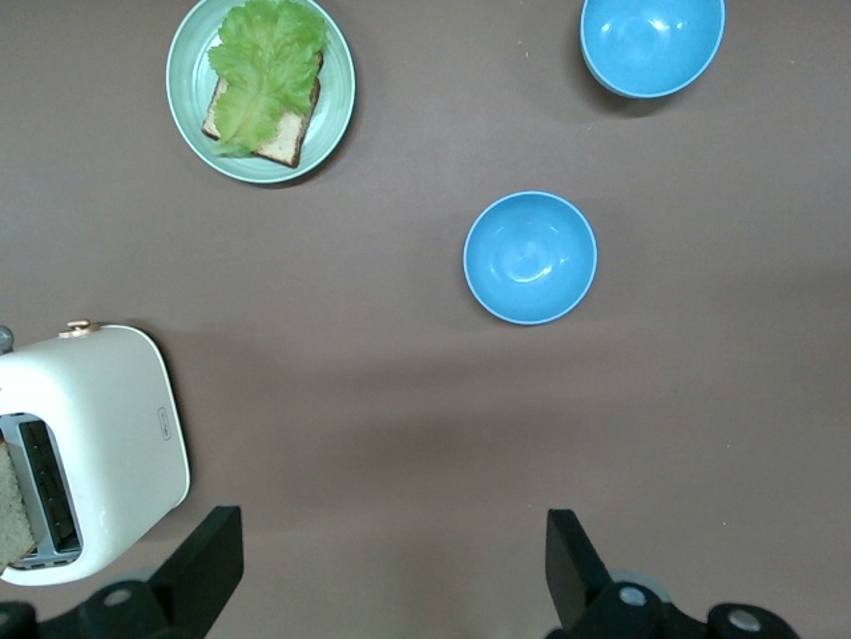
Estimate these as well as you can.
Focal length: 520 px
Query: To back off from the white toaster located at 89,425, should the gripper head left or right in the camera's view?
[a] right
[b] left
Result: [a] right
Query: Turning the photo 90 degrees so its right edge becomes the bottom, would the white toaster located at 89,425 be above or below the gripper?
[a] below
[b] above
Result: [b] above
